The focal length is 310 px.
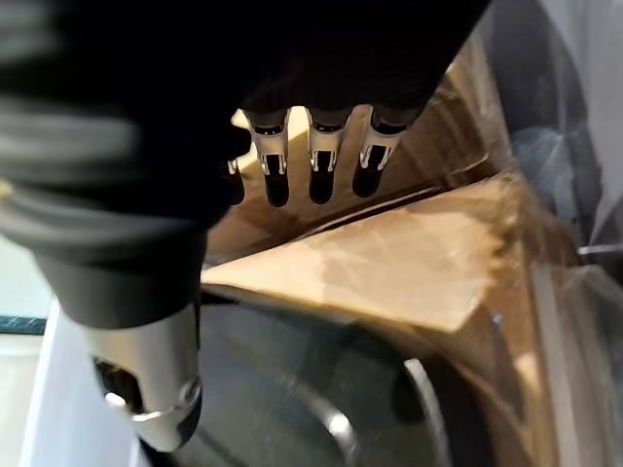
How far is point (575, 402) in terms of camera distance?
114mm

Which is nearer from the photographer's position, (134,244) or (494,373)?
(134,244)

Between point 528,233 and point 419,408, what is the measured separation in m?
0.09

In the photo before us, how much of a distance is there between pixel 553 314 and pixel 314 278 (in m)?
0.10

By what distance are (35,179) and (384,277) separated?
0.12 m

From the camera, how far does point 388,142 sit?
117 mm

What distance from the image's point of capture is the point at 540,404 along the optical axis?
0.347ft

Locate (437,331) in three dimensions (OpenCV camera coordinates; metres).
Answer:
(0.053, 0.031, 0.117)

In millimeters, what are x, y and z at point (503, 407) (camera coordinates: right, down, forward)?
(71, 54, 105)

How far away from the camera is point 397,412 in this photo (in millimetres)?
114

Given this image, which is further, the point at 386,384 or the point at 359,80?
the point at 386,384

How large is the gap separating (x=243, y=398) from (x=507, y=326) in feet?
0.41

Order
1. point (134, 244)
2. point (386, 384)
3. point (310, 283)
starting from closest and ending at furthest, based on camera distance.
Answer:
point (134, 244) → point (386, 384) → point (310, 283)

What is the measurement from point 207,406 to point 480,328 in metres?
0.14

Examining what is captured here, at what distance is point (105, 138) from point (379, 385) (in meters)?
0.12

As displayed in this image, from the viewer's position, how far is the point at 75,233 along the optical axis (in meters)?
0.05

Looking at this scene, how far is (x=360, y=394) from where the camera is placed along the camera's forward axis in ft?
0.42

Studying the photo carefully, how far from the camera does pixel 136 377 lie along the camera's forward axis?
6.7 cm

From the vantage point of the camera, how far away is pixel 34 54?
3.6cm

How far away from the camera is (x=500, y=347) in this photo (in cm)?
11.2

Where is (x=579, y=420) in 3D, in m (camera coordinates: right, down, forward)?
(0.107, 0.065, 0.114)

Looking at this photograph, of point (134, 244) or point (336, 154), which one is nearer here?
point (134, 244)

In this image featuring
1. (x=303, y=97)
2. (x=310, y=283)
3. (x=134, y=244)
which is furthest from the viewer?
(x=310, y=283)
